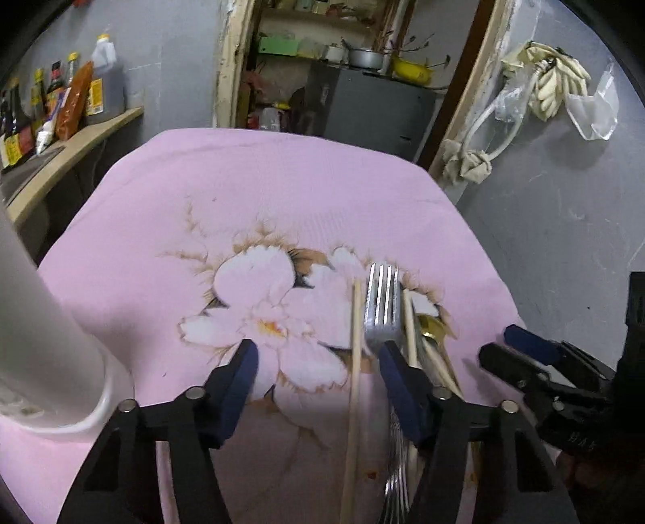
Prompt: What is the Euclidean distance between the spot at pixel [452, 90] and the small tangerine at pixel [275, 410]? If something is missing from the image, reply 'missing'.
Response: missing

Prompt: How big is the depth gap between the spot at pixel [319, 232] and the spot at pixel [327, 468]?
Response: 10.4 cm

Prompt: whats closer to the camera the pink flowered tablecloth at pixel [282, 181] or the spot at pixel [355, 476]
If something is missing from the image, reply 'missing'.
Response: the spot at pixel [355, 476]

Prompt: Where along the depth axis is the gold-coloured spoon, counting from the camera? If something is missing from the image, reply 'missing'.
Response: 16.3 cm

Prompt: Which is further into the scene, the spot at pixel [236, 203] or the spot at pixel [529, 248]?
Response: the spot at pixel [529, 248]

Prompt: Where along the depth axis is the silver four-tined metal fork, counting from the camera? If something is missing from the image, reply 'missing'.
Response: 16.4 cm

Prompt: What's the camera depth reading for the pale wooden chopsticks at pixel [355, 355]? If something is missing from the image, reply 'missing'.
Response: 13.6 cm

